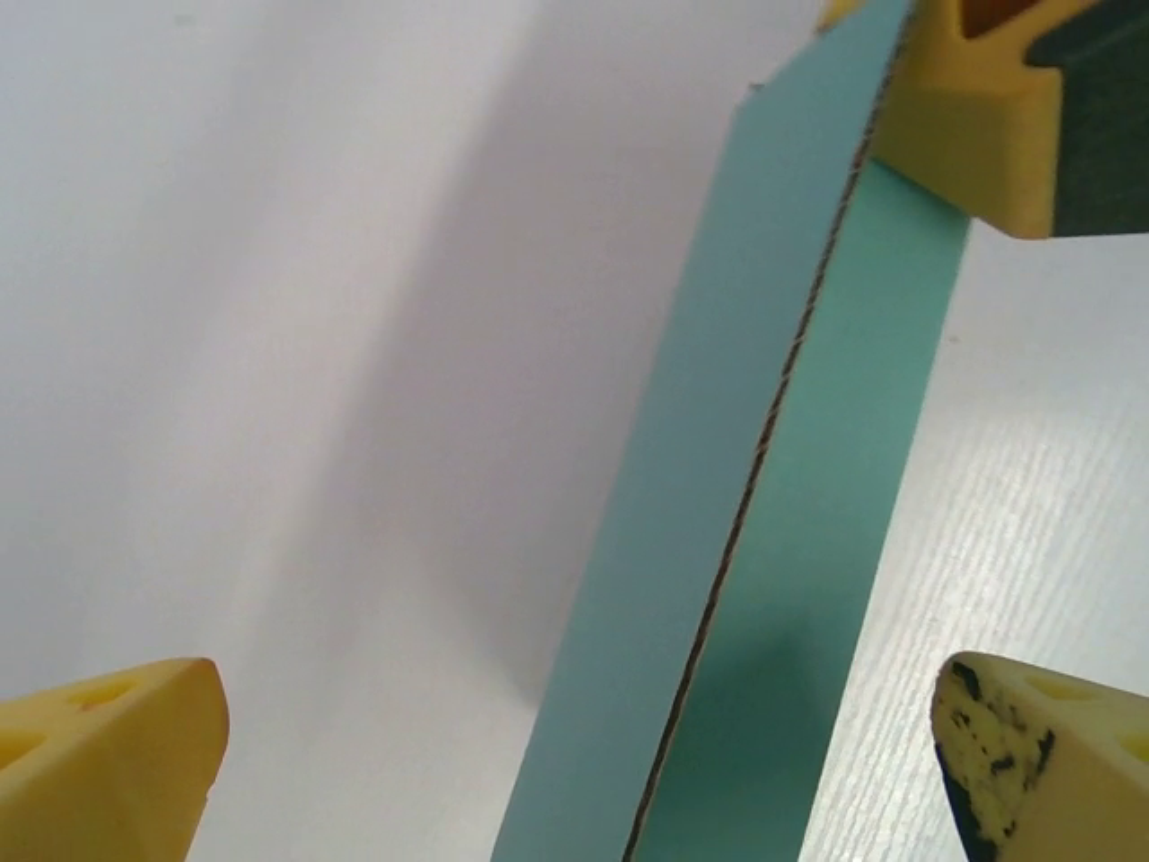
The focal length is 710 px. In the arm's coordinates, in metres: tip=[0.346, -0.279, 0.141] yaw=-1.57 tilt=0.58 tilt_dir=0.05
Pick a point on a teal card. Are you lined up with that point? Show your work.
Teal card: pixel (772, 539)
Where the gripper would land: (597, 590)
Offset right in the picture ≈ 0.031 m
Offset up in the picture ≈ 0.019 m
Picture right, in the arm's axes = (cos(yaw), sin(yaw)) = (cos(-1.57), sin(-1.57)) = (0.001, -1.000)
Picture up, in the arm's axes = (-sin(yaw), cos(yaw)) = (1.000, 0.001)
Move = offset right × picture right + offset up × picture up = 0.031 × (0.001, -1.000) + 0.019 × (1.000, 0.001) = (0.019, -0.031) m
New position = tip + move = (0.346, -0.279) + (0.019, -0.031) = (0.365, -0.310) m
Distance to move = √(0.019² + (-0.031)²) = 0.036 m
Lined up (within 0.02 m)? 0.036 ≥ 0.02, so no
